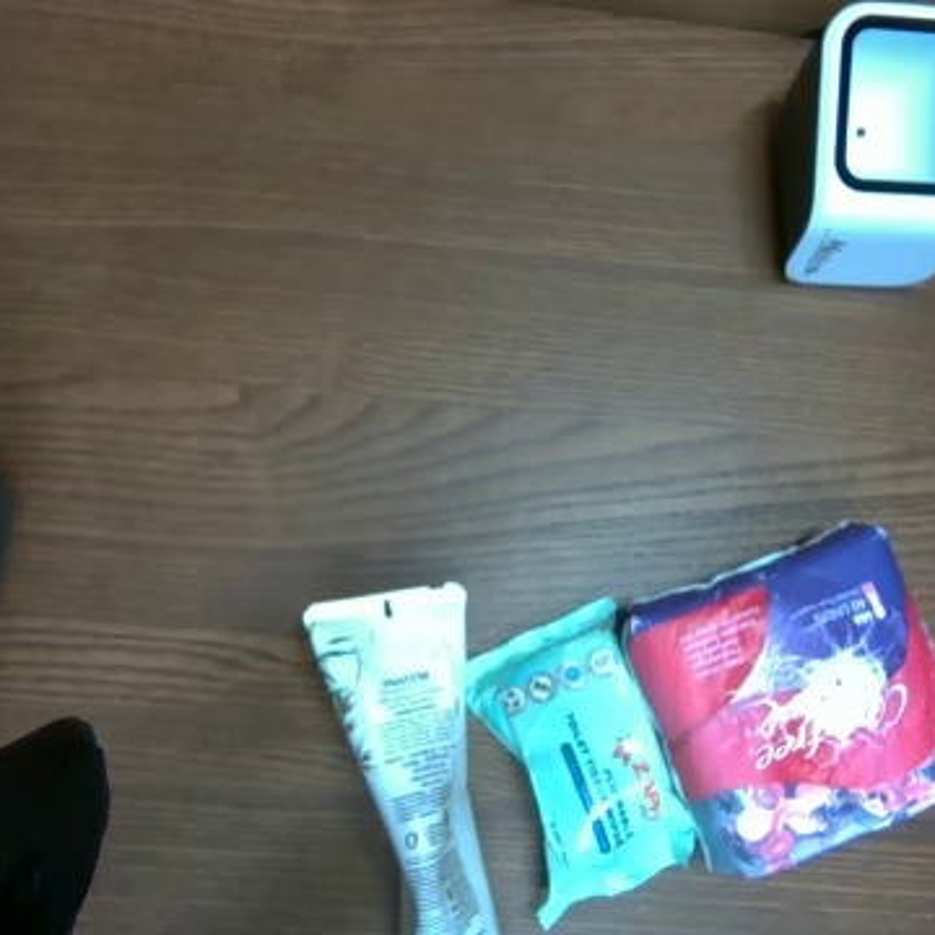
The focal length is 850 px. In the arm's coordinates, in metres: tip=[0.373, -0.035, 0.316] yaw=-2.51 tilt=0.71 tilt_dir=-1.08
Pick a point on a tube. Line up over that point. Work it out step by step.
Tube: pixel (388, 637)
Going straight down, the gripper lands at: (448, 701)
Gap right in the image ≈ -0.027 m
Gap up in the image ≈ 0.027 m
Image right, in the arm's axes = (cos(yaw), sin(yaw)) = (cos(-2.51), sin(-2.51)) = (-0.807, -0.590)
Image up, in the arm's axes = (-sin(yaw), cos(yaw)) = (0.590, -0.807)
Move = gap right × image right + gap up × image up = -0.027 × (-0.807, -0.590) + 0.027 × (0.590, -0.807) = (0.038, -0.006) m
Target = tip + move = (0.373, -0.035) + (0.038, -0.006) = (0.411, -0.041) m
Length of the move = √(0.038² + (-0.006)²) = 0.038 m
Lined up before moving (within 0.02 m)? 0.038 ≥ 0.02, so no
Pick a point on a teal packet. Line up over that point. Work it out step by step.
Teal packet: pixel (557, 697)
Going straight down, the gripper lands at: (448, 701)
Gap right in the image ≈ 0.049 m
Gap up in the image ≈ 0.003 m
Image right, in the arm's axes = (cos(yaw), sin(yaw)) = (cos(-2.51), sin(-2.51)) = (-0.807, -0.590)
Image up, in the arm's axes = (-sin(yaw), cos(yaw)) = (0.590, -0.807)
Move = gap right × image right + gap up × image up = 0.049 × (-0.807, -0.590) + 0.003 × (0.590, -0.807) = (-0.038, -0.031) m
Target = tip + move = (0.373, -0.035) + (-0.038, -0.031) = (0.335, -0.066) m
Length of the move = √((-0.038)² + (-0.031)²) = 0.049 m
Lined up before moving (within 0.02 m)? 0.049 ≥ 0.02, so no
